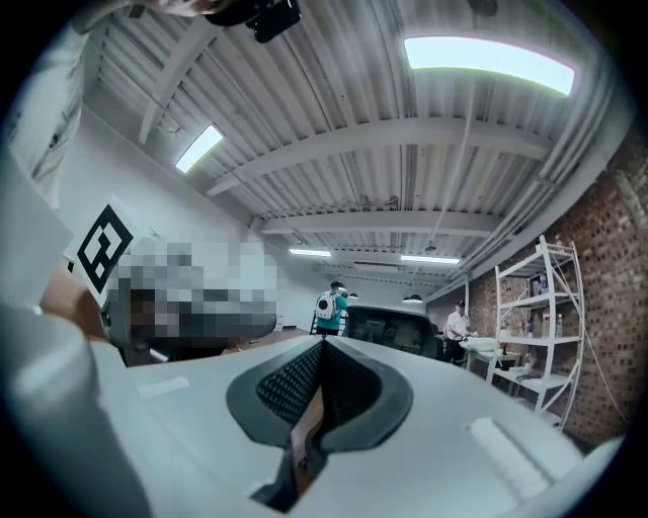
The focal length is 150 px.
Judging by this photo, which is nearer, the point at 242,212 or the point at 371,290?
the point at 242,212

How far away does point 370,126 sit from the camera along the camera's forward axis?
1.26 metres

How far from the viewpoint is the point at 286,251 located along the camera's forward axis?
16.605 ft

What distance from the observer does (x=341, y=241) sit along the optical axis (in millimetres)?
4413

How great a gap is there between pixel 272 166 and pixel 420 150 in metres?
1.91

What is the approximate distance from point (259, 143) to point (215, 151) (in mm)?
965

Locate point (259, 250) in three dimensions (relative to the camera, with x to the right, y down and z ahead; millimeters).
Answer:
(-1907, -281, 4095)

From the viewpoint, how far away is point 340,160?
6.277ft

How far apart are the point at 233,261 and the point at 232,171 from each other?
218.0 centimetres

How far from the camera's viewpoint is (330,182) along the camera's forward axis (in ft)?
7.77

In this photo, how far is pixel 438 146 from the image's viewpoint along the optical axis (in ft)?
4.24

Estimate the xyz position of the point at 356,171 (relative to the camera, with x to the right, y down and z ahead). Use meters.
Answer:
(0.436, -1.306, 2.030)

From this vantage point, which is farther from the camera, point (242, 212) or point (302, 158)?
point (242, 212)

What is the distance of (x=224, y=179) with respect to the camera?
2.34 metres

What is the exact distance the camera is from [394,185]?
6.902ft

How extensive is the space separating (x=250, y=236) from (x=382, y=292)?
4617mm

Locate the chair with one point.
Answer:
(391,331)

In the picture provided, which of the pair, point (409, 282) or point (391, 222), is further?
point (409, 282)
